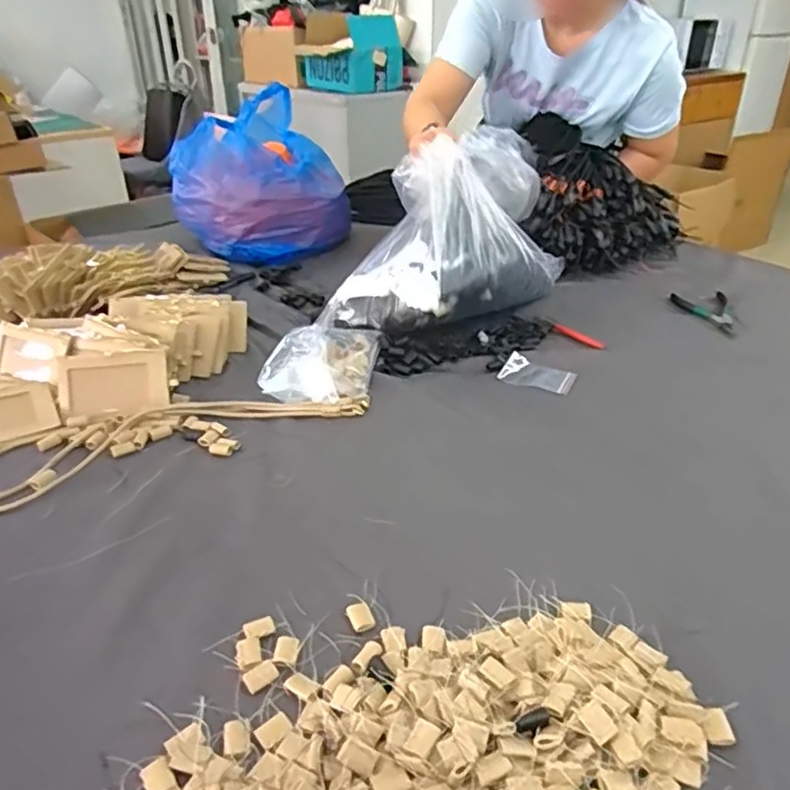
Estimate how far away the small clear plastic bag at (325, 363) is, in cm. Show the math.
Edges: (264, 364), (375, 363)
Actual size ≈ 13.3 cm
Size in pixels = sqrt((375 - 264)^2 + (364 - 363)^2) = 111 px
Focal length ≈ 630 px
Depth = focal length * actual size / size in pixels = 630 * 13.3 / 111 = 75.5 cm
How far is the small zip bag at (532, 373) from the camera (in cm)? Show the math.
Edges: (504, 364), (570, 389)
Actual size ≈ 8.6 cm
Size in pixels = sqrt((570 - 504)^2 + (389 - 364)^2) = 71 px
Depth = focal length * actual size / size in pixels = 630 * 8.6 / 71 = 76.3 cm
